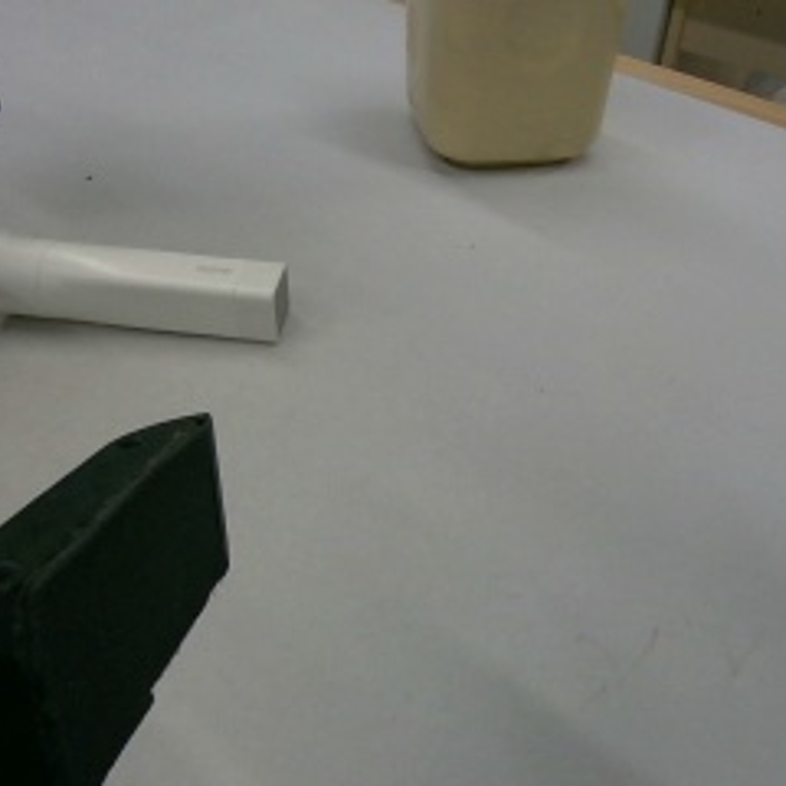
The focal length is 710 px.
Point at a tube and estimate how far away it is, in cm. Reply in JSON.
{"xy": [129, 286], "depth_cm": 21.0}
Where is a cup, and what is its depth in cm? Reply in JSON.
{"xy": [515, 76], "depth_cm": 28.5}
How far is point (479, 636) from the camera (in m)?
0.157
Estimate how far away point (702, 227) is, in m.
0.299
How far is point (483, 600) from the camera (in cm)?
16.4
